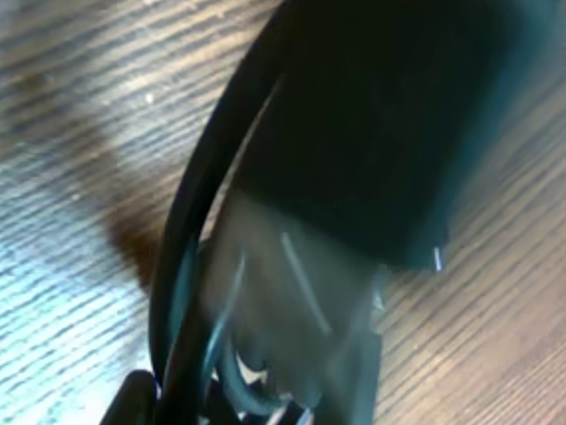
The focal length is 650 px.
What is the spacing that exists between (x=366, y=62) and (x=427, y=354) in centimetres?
16.5

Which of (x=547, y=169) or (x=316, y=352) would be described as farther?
(x=547, y=169)

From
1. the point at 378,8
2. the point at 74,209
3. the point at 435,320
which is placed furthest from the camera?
the point at 435,320

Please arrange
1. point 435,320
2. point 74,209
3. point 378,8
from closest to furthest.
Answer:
point 378,8
point 74,209
point 435,320

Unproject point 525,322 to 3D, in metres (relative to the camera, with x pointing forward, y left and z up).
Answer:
(0.258, -0.088, -0.040)

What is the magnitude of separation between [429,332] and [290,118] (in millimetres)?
155

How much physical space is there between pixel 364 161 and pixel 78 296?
8.1cm

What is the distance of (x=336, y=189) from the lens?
85 millimetres

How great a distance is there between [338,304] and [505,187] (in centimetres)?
14.3

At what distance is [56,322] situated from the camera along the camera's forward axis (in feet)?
0.45

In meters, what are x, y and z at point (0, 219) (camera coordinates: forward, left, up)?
(0.120, 0.055, -0.002)

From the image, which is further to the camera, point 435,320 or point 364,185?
point 435,320

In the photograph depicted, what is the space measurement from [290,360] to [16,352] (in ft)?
0.22

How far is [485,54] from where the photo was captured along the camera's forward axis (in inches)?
3.01

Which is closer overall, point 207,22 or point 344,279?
point 344,279

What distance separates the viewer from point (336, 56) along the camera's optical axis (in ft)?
0.27

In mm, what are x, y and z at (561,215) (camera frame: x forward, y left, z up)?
(245, -96, -1)

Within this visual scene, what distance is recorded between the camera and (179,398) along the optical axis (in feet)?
0.28

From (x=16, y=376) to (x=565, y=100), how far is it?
18.4 cm

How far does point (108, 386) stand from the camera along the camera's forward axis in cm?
15.1

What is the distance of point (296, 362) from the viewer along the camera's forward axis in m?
0.10

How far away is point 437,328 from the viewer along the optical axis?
225mm

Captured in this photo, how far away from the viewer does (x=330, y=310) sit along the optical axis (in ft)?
0.30
